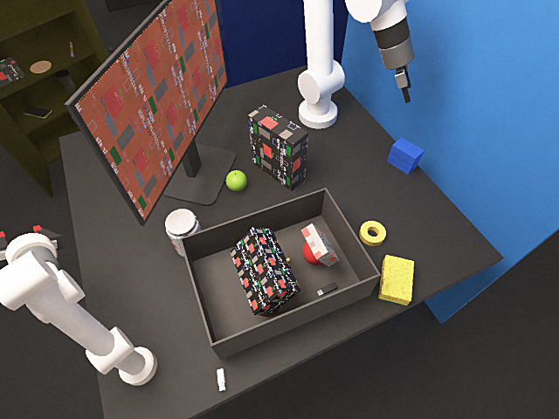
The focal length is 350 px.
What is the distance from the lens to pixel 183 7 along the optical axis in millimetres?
778

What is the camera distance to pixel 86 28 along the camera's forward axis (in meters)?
1.745

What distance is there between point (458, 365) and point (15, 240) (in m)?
1.536

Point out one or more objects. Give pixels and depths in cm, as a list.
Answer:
- box [278,147]: 93.4 cm
- monitor [159,108]: 77.1 cm

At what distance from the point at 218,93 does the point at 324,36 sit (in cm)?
34.9

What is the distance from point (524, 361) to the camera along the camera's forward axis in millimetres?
1415

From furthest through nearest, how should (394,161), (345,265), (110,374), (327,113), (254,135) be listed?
(327,113) → (394,161) → (254,135) → (345,265) → (110,374)

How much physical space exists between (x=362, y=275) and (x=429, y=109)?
24.08 inches

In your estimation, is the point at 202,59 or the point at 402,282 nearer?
the point at 402,282

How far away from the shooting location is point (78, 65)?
2.062 metres

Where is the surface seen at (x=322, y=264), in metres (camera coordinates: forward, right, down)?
(0.899, 0.111, 0.142)

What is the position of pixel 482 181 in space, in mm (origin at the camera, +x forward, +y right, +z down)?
(1022, 591, -83)

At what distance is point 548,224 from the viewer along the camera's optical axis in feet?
2.888

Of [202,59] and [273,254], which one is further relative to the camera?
[202,59]

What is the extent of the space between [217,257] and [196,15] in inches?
23.49

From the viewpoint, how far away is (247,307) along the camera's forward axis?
2.747 feet

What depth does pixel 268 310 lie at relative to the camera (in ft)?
2.387

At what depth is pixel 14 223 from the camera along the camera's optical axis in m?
1.816
